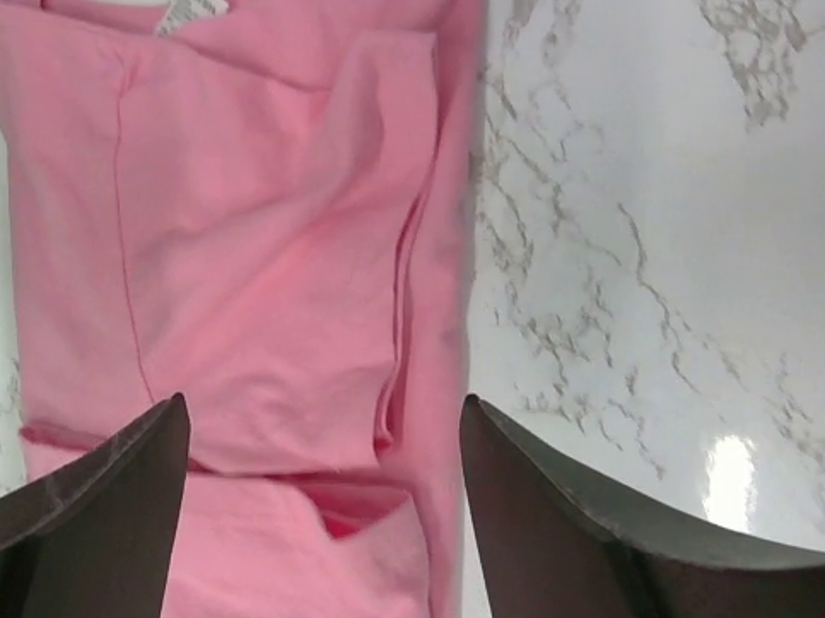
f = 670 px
What lateral offset separates the small white tag from the gripper's fingertips?
=> 5.9 cm left
Work out how far the light pink t-shirt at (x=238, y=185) is from the camera's viewpoint.
=> 30.0 cm
how far is the light pink t-shirt off the gripper centerline, left or right?
=> 3.9 cm left
The small white tag: how far in front of the fingers, along the direction the hand points?
=> 23.0 cm
